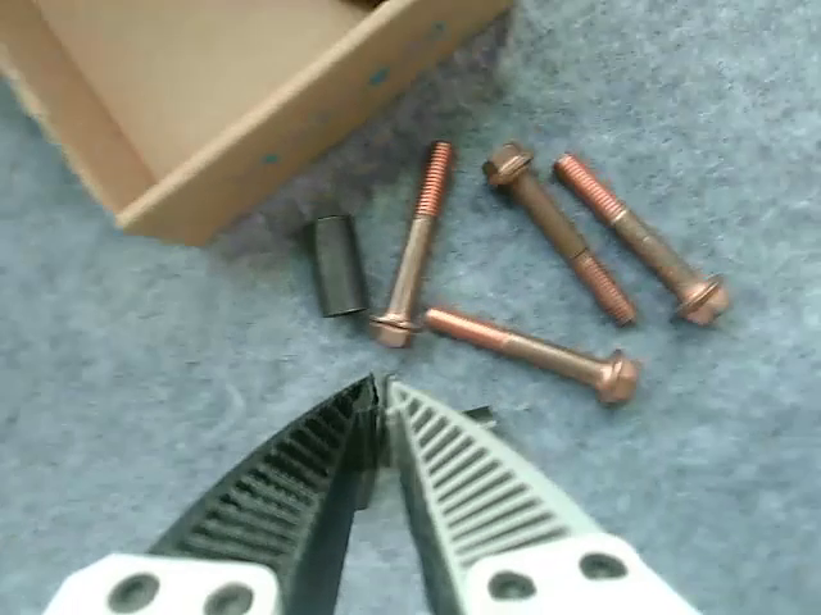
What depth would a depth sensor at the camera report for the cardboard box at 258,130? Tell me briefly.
171 millimetres, roughly.
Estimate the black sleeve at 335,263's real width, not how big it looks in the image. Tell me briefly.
My estimate is 15 millimetres.
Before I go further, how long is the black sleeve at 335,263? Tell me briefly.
Approximately 35 millimetres.
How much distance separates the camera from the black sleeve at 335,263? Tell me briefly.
202 millimetres.
